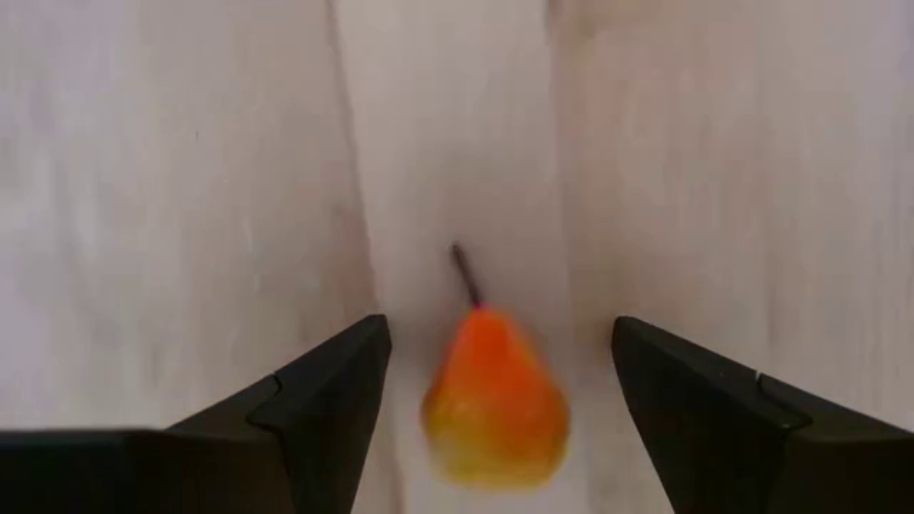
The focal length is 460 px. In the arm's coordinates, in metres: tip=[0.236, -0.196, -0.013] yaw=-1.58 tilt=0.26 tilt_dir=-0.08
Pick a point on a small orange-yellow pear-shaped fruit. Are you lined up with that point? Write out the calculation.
Small orange-yellow pear-shaped fruit: pixel (493, 407)
Where the gripper would land: (503, 342)
Offset right in the picture ≈ -0.004 m
Offset up in the picture ≈ -0.009 m
Picture right, in the arm's axes = (cos(yaw), sin(yaw)) = (cos(-1.58), sin(-1.58)) = (-0.009, -1.000)
Picture up, in the arm's axes = (-sin(yaw), cos(yaw)) = (1.000, -0.009)
Move = offset right × picture right + offset up × picture up = -0.004 × (-0.009, -1.000) + (-0.009) × (1.000, -0.009) = (-0.009, 0.004) m
Target = tip + move = (0.236, -0.196) + (-0.009, 0.004) = (0.227, -0.192) m
Distance to move = √((-0.009)² + 0.004²) = 0.010 m
Lined up (within 0.02 m)? 0.010 < 0.02, so yes
